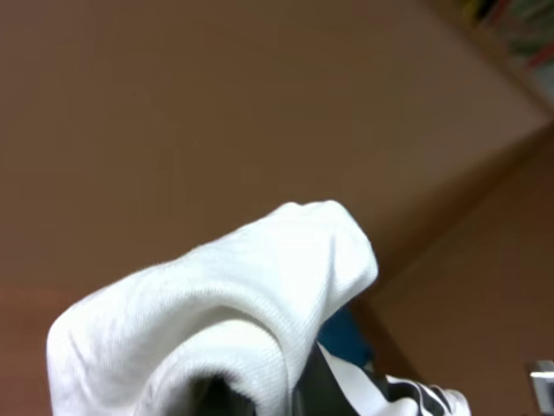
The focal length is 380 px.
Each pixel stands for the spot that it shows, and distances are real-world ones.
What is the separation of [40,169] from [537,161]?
40.31 inches

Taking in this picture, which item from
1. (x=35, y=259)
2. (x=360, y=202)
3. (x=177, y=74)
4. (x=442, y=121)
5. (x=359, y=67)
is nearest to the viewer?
(x=177, y=74)

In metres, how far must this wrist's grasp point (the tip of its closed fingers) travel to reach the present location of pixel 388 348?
1.135

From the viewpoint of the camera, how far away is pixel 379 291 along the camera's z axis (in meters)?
1.183

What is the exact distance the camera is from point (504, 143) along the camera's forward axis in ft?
2.800

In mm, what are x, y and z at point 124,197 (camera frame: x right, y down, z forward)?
(-254, -18, 622)

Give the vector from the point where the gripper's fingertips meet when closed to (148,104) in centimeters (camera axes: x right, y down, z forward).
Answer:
(-18.0, -17.8, 43.0)

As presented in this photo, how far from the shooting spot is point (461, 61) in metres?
0.648

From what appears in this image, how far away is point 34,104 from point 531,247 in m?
1.021

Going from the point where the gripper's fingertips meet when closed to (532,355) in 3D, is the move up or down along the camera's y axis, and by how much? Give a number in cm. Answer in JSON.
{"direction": "down", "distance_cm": 30.5}

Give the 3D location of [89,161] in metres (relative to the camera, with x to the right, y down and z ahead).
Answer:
(-0.280, -0.070, 0.559)

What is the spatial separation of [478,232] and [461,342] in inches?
11.49

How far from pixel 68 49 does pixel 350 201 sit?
1.891ft

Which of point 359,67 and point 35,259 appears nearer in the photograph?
point 359,67

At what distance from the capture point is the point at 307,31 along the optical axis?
52.6cm

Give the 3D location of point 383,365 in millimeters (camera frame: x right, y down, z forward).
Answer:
(299, 441, 1042)

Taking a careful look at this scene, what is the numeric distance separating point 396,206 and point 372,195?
95 mm

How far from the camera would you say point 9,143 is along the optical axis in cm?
50.3

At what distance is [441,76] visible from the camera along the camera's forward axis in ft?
2.154

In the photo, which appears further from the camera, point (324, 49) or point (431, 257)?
point (431, 257)

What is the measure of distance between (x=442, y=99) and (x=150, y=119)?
52.1 centimetres

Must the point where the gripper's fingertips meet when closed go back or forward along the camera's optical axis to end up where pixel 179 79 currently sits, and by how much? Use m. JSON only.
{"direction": "forward", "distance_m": 0.420}

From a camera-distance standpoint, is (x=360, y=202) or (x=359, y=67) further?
(x=360, y=202)

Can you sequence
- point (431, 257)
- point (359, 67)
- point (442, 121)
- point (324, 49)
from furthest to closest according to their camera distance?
point (431, 257), point (442, 121), point (359, 67), point (324, 49)

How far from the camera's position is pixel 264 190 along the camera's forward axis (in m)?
0.709

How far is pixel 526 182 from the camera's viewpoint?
2.936 feet

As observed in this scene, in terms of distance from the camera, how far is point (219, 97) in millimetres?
552
